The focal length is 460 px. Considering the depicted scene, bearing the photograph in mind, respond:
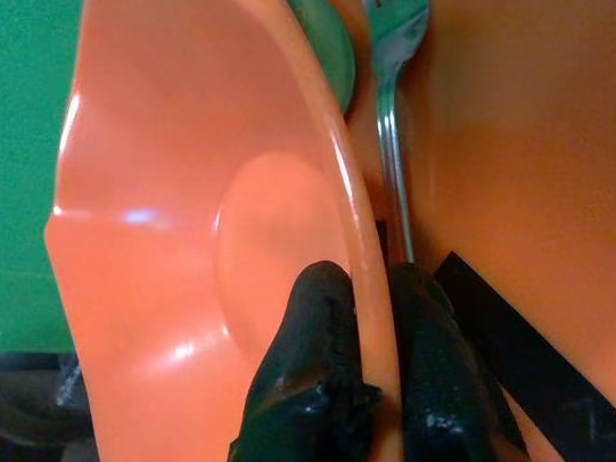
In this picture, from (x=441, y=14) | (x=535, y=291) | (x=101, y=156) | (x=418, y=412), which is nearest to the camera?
(x=418, y=412)

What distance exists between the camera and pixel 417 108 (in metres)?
0.13

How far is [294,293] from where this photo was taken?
3.10 inches

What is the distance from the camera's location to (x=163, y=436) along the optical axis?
0.588ft

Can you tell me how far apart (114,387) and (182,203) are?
8.1cm

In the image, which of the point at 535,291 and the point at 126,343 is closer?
the point at 535,291

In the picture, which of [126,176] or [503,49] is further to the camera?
[126,176]

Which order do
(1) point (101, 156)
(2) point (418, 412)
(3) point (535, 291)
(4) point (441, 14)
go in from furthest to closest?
(1) point (101, 156) → (4) point (441, 14) → (3) point (535, 291) → (2) point (418, 412)

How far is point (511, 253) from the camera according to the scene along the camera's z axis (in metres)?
0.11

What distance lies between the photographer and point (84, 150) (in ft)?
0.59

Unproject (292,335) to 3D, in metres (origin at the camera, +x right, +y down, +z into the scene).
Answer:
(-0.002, 0.016, 0.068)

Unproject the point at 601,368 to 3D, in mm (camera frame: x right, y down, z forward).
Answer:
(62, 29, 95)

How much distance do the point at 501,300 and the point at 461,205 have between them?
1.05 inches

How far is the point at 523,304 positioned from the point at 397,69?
76 millimetres

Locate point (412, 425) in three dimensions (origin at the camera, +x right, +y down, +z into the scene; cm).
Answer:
(1.4, 2.5, 5.9)

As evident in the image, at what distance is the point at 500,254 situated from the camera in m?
0.11

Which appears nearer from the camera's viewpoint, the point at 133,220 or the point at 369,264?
the point at 369,264

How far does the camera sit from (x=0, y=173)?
28.2 cm

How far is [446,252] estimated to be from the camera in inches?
4.88

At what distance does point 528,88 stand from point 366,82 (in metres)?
0.06

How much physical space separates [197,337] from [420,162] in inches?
4.47

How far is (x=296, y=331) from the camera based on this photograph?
0.07 meters
